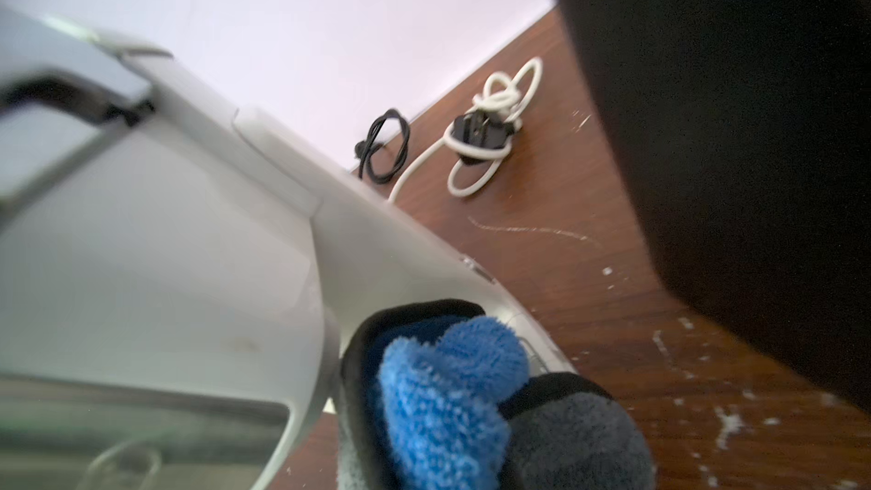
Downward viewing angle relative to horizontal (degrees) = 35
